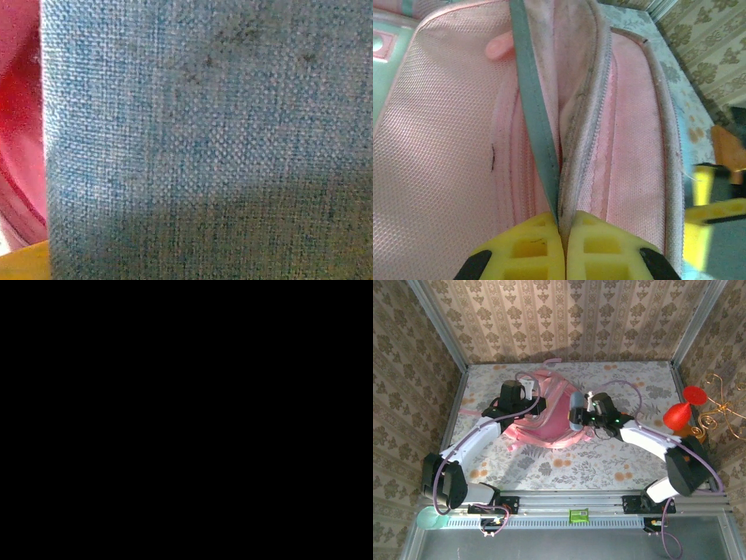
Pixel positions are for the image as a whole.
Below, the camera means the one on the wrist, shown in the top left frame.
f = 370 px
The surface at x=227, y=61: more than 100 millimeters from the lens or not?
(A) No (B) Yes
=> A
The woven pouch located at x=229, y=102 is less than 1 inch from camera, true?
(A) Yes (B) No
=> B
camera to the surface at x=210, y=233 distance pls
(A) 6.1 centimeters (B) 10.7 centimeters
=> A
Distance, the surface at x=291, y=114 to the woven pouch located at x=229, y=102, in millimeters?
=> 10 millimeters.
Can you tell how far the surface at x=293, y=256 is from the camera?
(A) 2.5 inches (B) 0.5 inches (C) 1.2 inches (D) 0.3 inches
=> A
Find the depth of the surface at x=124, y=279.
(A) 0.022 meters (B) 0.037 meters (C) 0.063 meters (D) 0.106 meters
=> C
